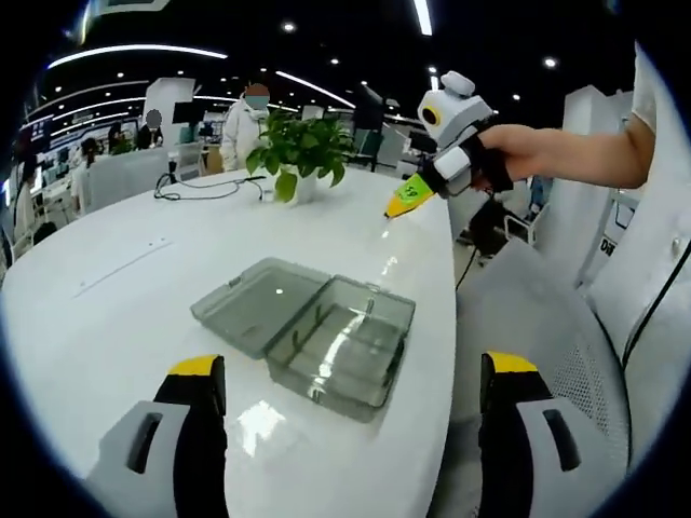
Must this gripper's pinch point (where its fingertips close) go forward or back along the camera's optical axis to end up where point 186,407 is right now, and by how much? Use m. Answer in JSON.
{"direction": "back", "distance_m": 0.067}

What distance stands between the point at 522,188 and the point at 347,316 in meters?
2.649

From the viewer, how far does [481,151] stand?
0.182m

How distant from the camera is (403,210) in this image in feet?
0.673

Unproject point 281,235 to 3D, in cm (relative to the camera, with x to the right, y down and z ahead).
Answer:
(-15.3, -4.7, 48.4)

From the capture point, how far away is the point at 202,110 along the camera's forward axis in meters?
2.499

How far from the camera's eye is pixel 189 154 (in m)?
2.020

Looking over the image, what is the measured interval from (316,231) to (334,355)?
346mm

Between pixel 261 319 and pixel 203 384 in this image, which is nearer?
pixel 203 384

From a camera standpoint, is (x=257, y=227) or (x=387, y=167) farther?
(x=387, y=167)

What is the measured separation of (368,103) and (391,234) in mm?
1830

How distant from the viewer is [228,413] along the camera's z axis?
0.491ft

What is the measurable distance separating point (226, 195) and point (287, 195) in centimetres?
26.1

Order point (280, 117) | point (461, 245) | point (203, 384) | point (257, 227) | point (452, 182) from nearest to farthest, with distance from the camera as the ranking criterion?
1. point (203, 384)
2. point (452, 182)
3. point (257, 227)
4. point (280, 117)
5. point (461, 245)

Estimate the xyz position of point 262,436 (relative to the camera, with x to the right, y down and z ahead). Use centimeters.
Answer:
(-7.6, 15.6, 14.1)

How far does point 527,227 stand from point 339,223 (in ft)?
7.294

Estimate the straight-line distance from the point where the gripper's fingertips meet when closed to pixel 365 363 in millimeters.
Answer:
137

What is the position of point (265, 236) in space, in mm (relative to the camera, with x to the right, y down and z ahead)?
(-186, -44, 470)

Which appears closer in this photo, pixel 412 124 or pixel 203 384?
pixel 203 384

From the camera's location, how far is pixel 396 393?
206 millimetres

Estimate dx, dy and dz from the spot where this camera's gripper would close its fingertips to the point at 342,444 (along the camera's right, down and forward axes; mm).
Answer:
(-10, 106, 34)

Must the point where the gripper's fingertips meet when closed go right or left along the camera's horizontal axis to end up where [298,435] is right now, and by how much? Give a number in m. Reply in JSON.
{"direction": "left", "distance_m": 0.049}

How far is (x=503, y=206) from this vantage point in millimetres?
2097

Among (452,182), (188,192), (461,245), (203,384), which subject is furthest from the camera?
(461,245)

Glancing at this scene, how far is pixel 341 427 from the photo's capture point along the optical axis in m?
0.165

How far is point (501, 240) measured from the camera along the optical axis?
2.161 meters

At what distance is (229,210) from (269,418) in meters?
0.564
